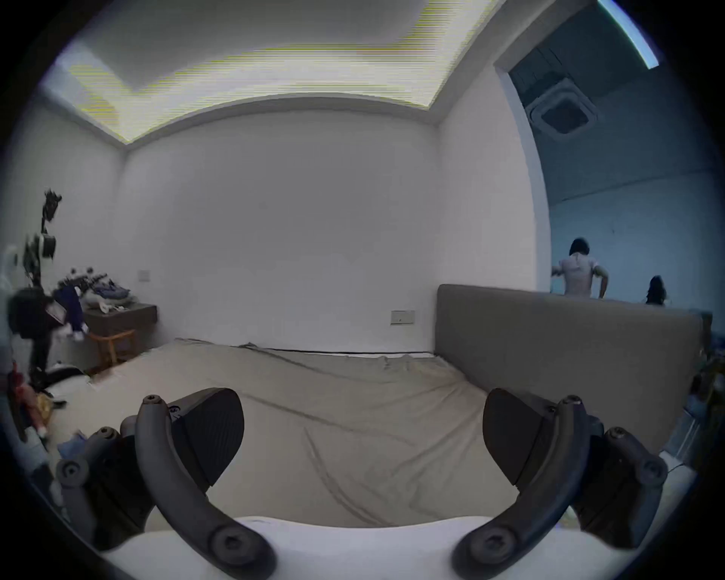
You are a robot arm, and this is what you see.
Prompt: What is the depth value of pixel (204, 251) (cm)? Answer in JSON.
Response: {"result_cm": 126.9}

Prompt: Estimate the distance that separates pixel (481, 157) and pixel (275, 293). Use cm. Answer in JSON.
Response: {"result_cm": 151.8}

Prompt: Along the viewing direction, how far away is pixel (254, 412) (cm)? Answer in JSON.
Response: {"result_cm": 66.0}

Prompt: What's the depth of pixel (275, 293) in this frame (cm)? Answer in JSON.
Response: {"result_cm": 135.3}

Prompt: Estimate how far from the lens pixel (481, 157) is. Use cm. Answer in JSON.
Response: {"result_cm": 92.9}

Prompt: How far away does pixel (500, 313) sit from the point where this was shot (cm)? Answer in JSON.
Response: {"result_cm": 78.1}

